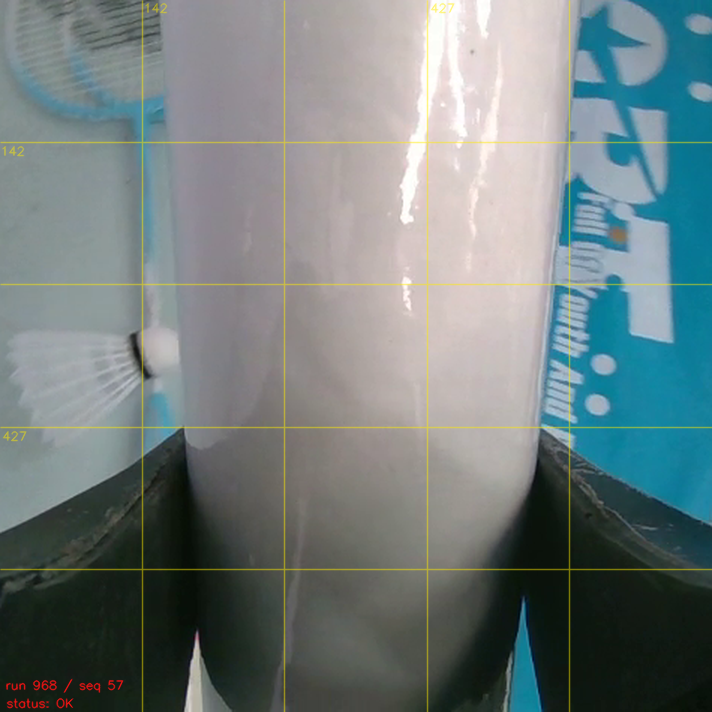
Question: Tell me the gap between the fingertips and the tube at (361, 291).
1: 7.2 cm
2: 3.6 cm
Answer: 1

